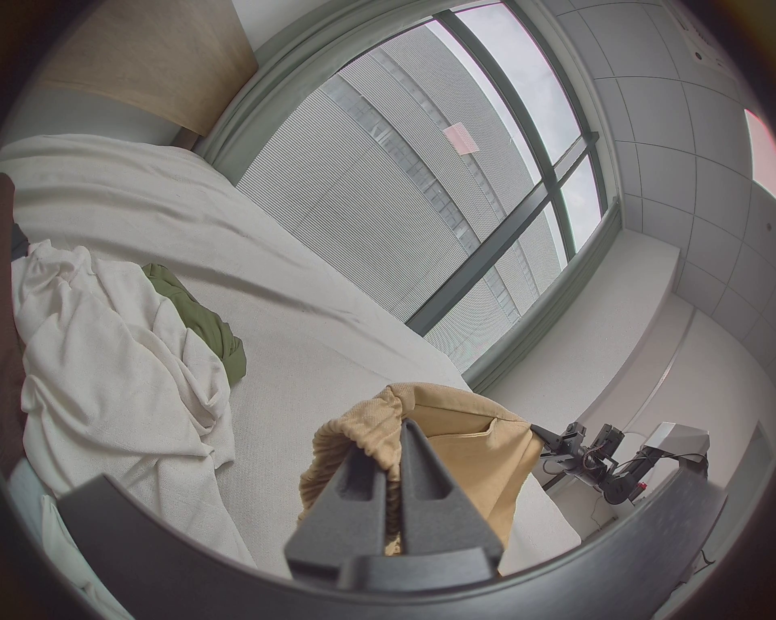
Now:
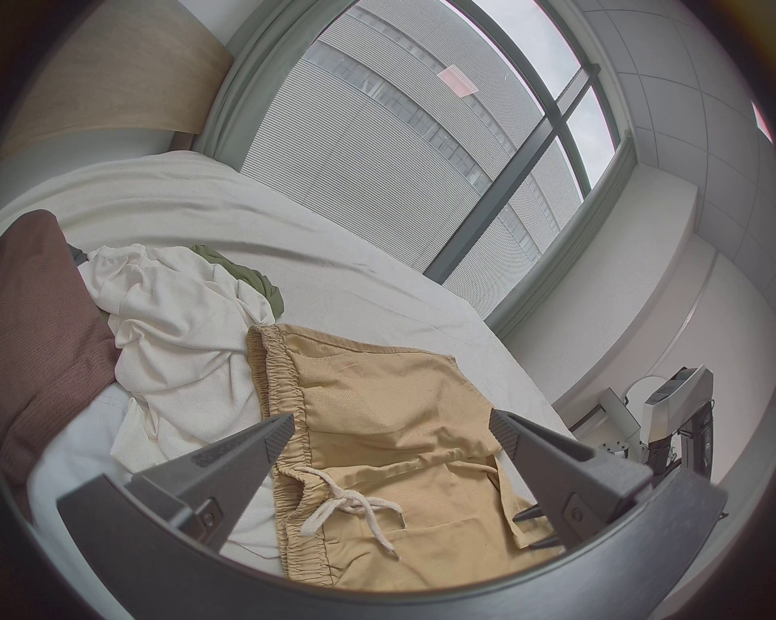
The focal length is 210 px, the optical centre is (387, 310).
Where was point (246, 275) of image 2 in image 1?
[200, 321]
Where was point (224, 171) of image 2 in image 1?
[218, 181]
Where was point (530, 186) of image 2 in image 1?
[518, 247]
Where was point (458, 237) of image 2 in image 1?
[443, 291]
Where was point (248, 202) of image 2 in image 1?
[233, 221]
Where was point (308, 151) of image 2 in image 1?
[308, 182]
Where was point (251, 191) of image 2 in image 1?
[240, 210]
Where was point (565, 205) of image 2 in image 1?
[546, 268]
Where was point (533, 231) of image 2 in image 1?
[516, 292]
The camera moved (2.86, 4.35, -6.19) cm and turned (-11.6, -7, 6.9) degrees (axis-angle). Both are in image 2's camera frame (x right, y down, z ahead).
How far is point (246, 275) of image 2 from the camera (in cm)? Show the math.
Same point in image 1: (200, 321)
Lens distortion: too large to triangulate
Depth by eye ~ 24.5 cm
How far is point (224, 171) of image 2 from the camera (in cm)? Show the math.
Same point in image 1: (218, 181)
Lens distortion: too large to triangulate
Depth by eye ~ 60.6 cm
